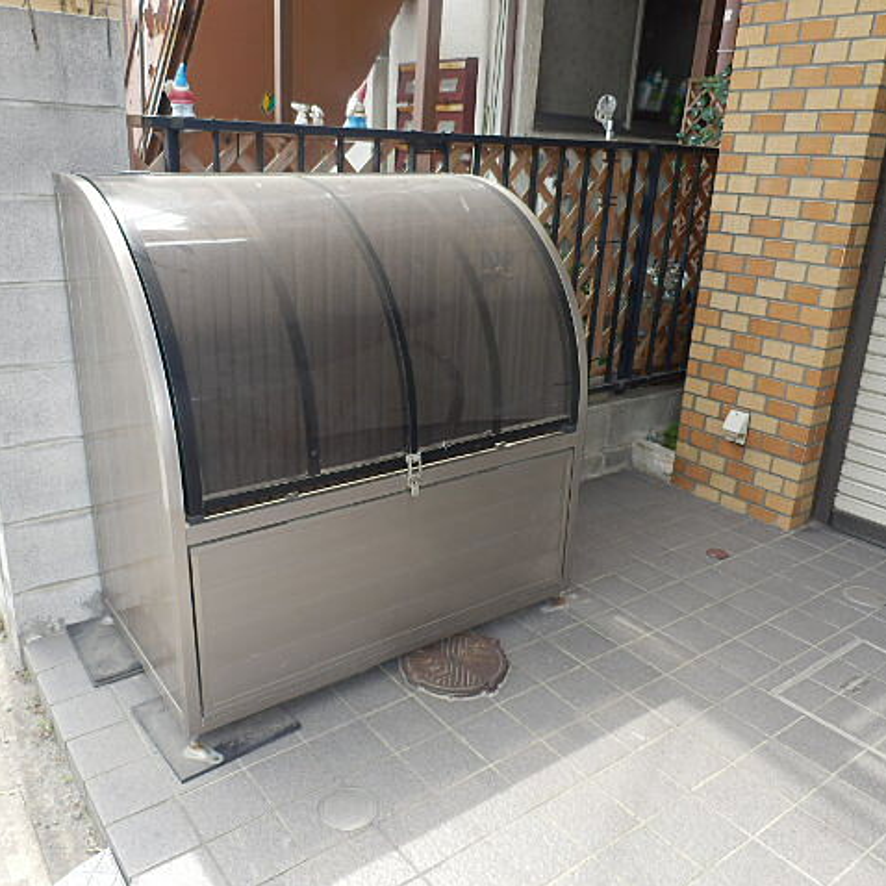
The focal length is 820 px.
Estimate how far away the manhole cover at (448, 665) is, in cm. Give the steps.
Edge pixels: (403, 678), (508, 657)
Physical span ≈ 28.4 cm
Apparent span = √((508 - 403)² + (678 - 657)²) = 107 px
Depth = focal length · physical span / apparent span = 820 · 28.4 / 107 = 217.6 cm
